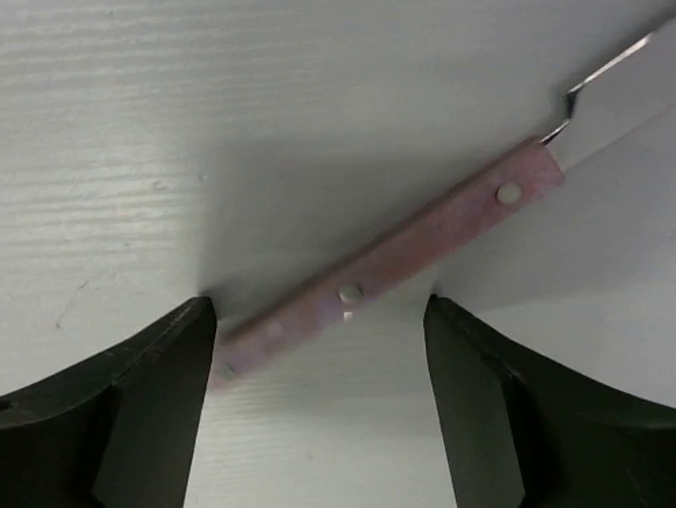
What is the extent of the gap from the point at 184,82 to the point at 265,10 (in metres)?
0.024

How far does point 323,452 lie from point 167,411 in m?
0.090

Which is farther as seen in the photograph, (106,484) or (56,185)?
(56,185)

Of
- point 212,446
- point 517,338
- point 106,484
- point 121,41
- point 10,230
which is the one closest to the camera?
point 106,484

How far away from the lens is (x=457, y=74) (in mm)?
113

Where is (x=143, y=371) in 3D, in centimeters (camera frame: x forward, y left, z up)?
(9.2, 3.4, -2.0)

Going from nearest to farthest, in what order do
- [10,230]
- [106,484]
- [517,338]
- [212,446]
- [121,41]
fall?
1. [106,484]
2. [121,41]
3. [10,230]
4. [517,338]
5. [212,446]

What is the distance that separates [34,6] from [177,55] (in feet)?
0.097

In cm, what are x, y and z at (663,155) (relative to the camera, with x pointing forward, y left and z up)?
(12.5, -7.5, 2.3)

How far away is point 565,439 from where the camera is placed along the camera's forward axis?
0.065 metres

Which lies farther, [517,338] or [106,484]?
[517,338]

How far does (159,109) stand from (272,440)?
115 millimetres

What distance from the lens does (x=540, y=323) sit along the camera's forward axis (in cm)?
15.3

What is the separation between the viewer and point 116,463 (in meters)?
0.081

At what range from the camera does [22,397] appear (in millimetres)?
79

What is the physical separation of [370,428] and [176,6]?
13.6 cm

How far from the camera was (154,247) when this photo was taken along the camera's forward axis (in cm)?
13.6

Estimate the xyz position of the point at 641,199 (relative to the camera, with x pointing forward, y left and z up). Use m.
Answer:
(0.132, -0.074, 0.013)

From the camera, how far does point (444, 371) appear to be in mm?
127

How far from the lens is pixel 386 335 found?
0.155 meters

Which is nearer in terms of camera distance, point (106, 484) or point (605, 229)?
point (106, 484)

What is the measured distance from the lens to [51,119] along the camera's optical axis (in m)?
0.117
